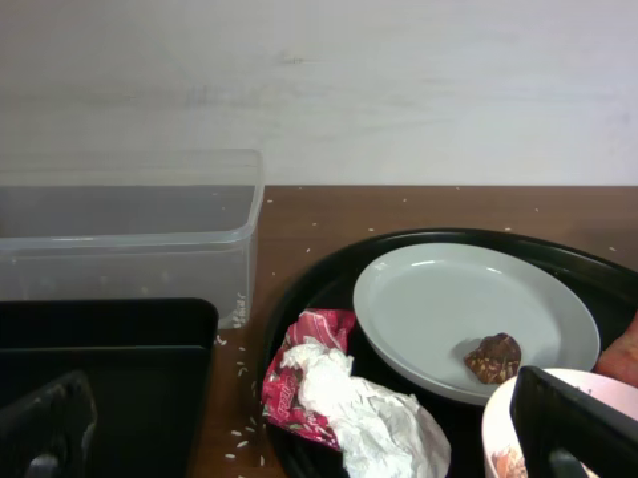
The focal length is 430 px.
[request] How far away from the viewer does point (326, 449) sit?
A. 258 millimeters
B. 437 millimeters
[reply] A
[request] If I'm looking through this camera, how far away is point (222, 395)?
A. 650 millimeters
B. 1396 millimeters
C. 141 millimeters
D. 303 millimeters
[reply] D
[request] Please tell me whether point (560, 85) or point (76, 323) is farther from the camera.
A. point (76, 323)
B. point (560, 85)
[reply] B
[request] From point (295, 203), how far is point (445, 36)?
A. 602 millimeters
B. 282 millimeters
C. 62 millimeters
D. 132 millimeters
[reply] B
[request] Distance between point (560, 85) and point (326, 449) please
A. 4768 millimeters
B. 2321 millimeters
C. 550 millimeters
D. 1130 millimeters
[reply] C
